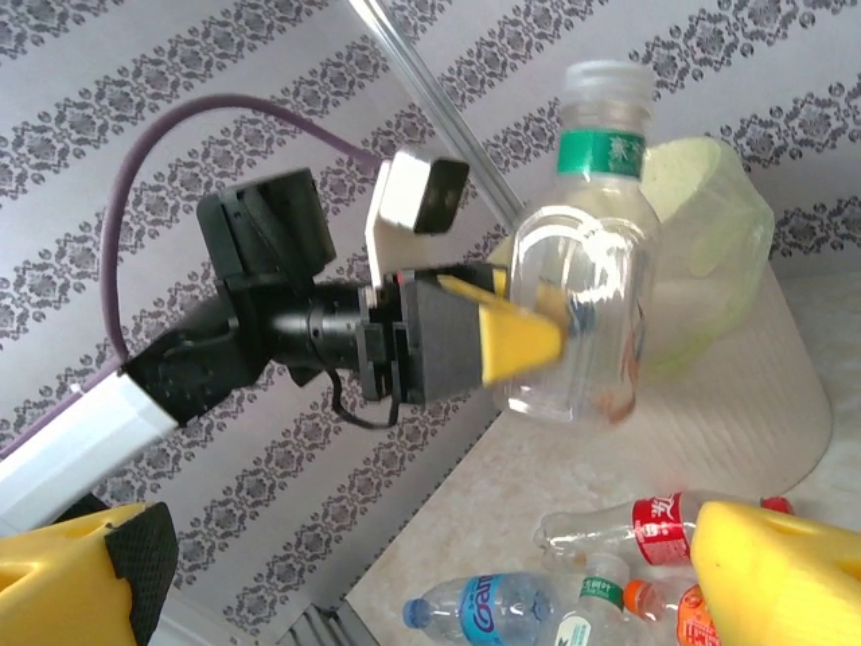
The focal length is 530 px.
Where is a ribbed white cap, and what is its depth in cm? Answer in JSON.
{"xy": [623, 81], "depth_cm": 22.2}
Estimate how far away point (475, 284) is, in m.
0.31
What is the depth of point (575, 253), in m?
0.23
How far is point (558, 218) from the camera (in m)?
0.23
